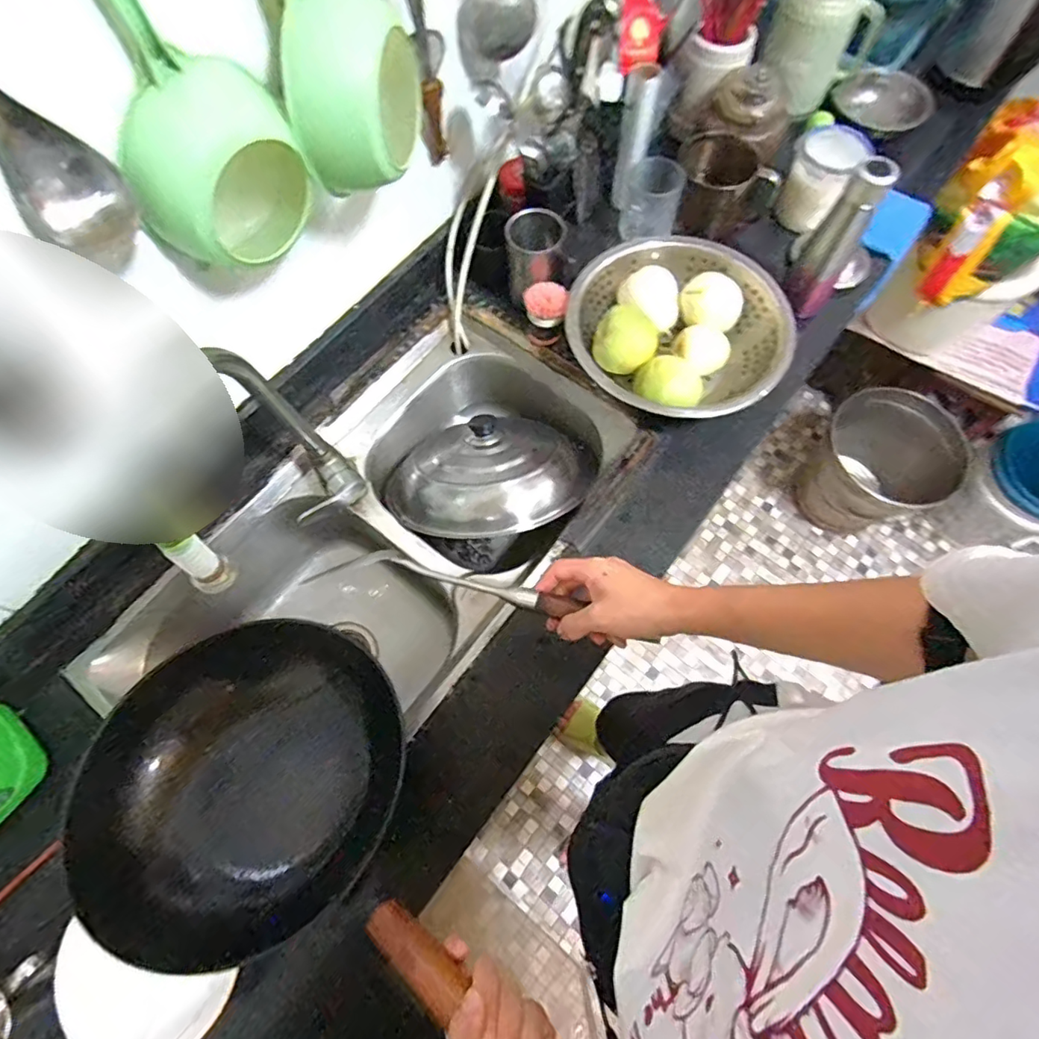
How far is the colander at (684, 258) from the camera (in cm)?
77.1
